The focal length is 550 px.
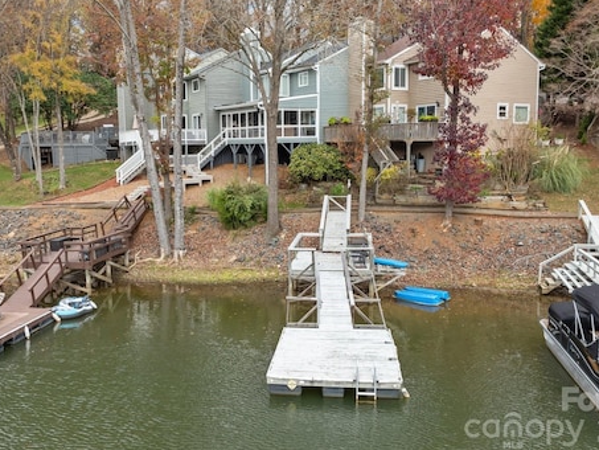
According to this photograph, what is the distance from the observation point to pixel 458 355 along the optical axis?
50.4 ft

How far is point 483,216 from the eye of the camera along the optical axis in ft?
80.9

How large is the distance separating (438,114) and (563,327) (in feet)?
63.9

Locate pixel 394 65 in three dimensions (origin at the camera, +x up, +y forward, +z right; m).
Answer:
(9.56, 33.42, 5.69)

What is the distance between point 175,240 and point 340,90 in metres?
14.6

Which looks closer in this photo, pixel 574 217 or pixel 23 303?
pixel 23 303

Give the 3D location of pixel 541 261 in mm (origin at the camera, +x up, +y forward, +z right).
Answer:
(-1441, 22290, 9561)

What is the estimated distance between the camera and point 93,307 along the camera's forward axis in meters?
19.2

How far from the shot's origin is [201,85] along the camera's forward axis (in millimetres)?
38919

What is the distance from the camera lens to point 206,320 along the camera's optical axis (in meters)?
18.4

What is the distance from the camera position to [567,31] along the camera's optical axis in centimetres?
3408

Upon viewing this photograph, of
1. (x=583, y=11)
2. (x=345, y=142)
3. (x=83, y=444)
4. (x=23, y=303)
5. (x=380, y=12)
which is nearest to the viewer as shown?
(x=83, y=444)

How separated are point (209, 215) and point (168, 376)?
13917 millimetres

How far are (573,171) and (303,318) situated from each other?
1675 cm

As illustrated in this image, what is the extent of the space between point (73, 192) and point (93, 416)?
76.9 ft

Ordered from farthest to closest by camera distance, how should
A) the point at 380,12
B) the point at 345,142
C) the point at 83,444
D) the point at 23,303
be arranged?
1. the point at 345,142
2. the point at 380,12
3. the point at 23,303
4. the point at 83,444

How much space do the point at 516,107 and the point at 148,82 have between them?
20988 millimetres

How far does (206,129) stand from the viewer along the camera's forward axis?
38.7 m

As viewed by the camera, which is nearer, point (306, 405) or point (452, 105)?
point (306, 405)

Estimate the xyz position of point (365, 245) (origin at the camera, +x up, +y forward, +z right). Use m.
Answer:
(-0.86, 23.19, 2.75)

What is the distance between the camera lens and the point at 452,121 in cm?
2358

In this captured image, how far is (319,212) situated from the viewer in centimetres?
2623

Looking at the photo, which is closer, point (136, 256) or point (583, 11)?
point (136, 256)
